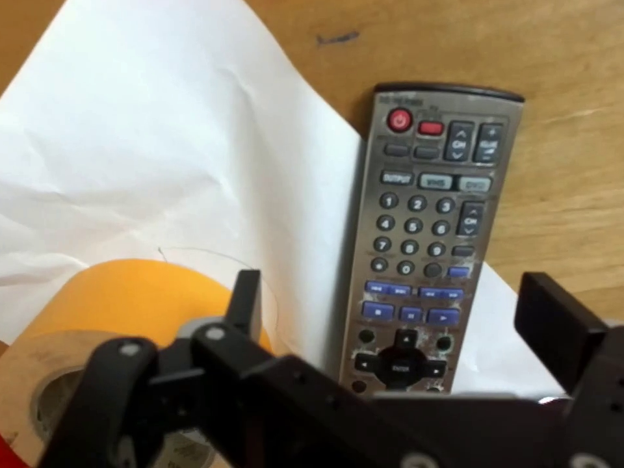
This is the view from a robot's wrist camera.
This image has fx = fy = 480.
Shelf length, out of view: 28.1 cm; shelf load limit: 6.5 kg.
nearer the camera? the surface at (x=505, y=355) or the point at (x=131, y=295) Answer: point at (x=131, y=295)
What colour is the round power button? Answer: The power button is red.
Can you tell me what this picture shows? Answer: A robot gripper reaches over a wooden surface where a used remote control lies partly on a sheet of white paper, with round orange and tan objects at the lower left.
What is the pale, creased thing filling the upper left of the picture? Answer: A sheet of white paper.
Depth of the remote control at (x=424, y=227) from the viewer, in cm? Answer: 18.3
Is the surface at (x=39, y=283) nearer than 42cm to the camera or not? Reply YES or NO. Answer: YES.
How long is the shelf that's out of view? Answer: 28.1 cm
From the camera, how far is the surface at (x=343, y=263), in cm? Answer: 20.4
